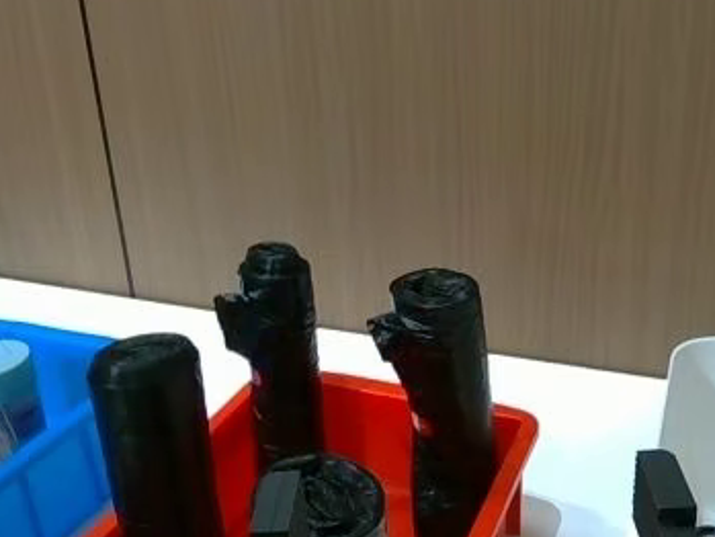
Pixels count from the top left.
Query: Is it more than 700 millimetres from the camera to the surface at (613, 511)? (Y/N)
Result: N
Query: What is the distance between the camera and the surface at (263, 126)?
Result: 66.2 centimetres
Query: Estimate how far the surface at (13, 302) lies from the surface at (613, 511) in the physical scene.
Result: 58.3 centimetres
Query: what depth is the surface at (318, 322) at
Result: 72.0 centimetres
